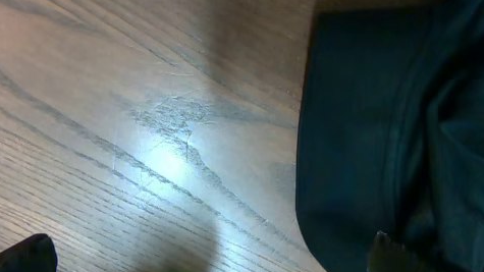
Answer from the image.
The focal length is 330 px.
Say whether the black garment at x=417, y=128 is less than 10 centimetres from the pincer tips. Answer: No
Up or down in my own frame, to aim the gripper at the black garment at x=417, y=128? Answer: Down
